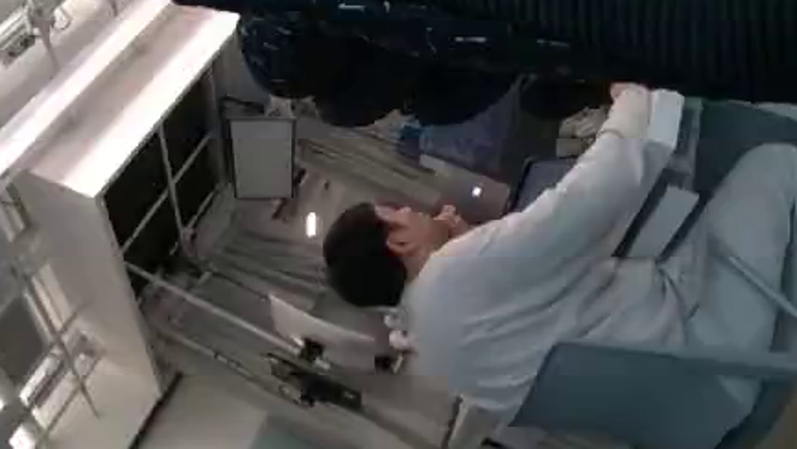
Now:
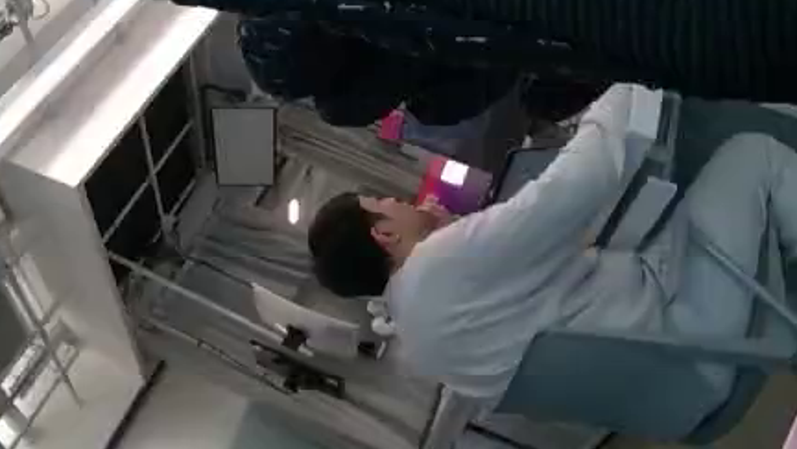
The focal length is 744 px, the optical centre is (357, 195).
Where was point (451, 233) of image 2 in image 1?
[467, 242]
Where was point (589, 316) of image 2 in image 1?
[607, 328]
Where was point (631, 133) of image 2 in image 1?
[650, 142]
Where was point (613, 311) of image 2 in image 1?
[632, 323]
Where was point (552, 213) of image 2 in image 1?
[570, 223]
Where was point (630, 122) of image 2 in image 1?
[648, 131]
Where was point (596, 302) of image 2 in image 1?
[615, 313]
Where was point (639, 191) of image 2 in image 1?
[659, 201]
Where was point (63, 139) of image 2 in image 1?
[83, 150]
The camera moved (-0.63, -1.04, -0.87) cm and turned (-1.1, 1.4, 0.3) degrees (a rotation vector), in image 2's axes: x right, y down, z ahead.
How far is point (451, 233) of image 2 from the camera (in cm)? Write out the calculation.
Same point in image 1: (467, 242)
Lens distortion: small
Without the rotation = (467, 242) rotated by (1.1, -1.4, -0.3) degrees = (449, 227)
Shift in y = 227 − 233 = -6 px, too small to triangulate
Depth by eye ≈ 135.6 cm
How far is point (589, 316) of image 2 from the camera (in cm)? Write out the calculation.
Same point in image 1: (607, 328)
Lens distortion: small
Without the rotation = (607, 328) rotated by (1.1, -1.4, -0.3) degrees = (587, 311)
Shift in y = 311 − 316 = -5 px, too small to triangulate
Depth by eye ≈ 128.4 cm
